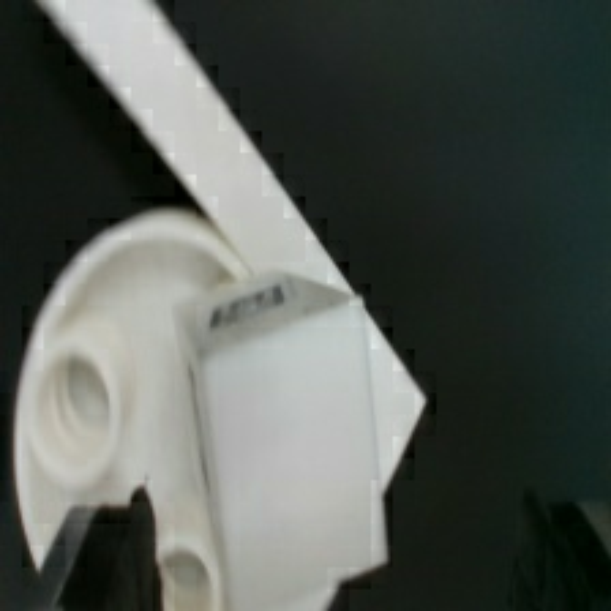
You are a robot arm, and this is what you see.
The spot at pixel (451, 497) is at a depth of 21 centimetres.
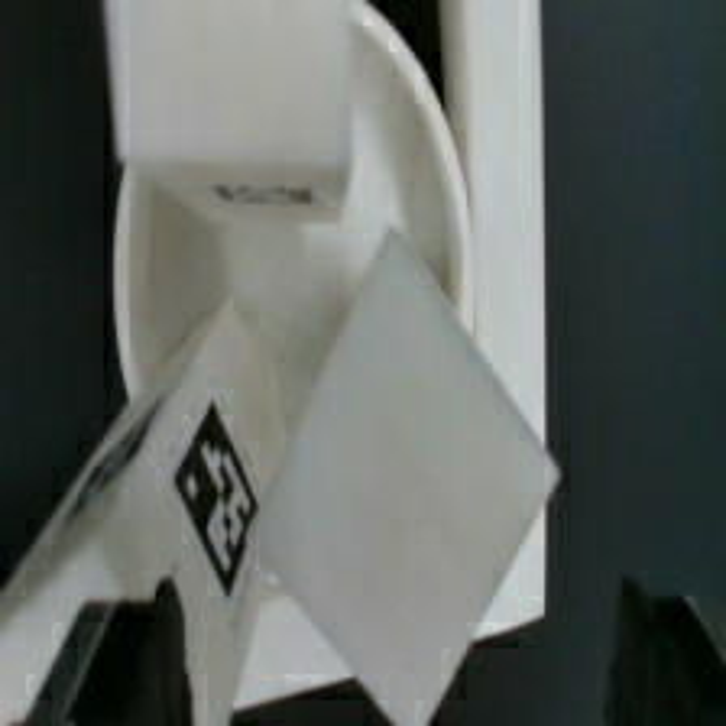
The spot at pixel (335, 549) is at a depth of 8 centimetres.
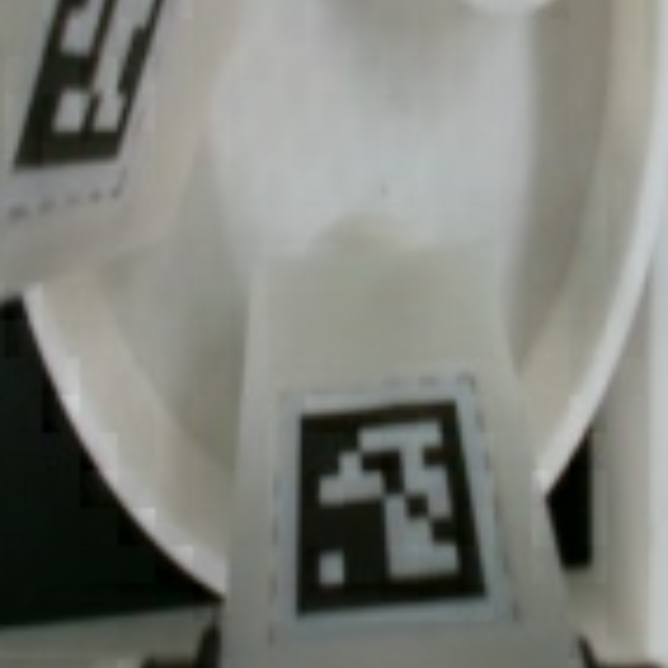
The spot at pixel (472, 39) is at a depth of 14 centimetres.
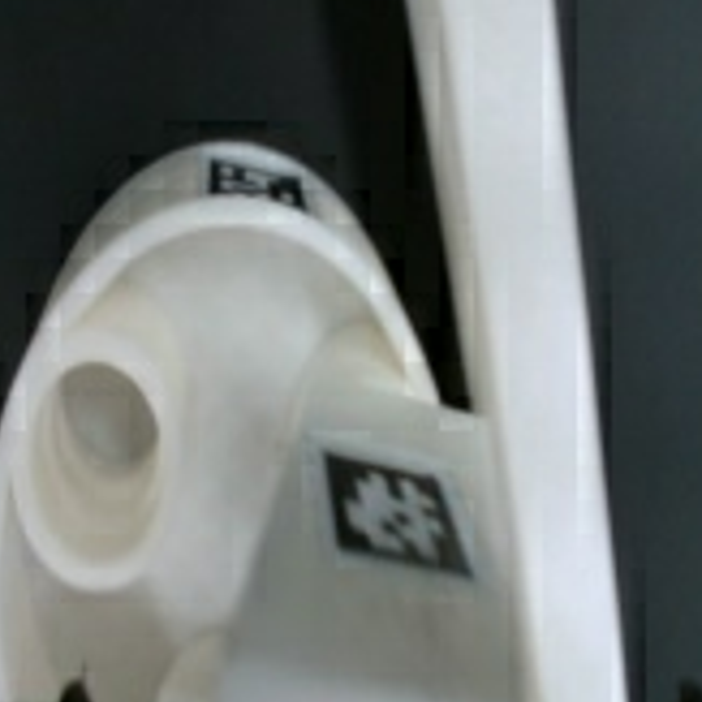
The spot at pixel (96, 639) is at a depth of 16 centimetres.
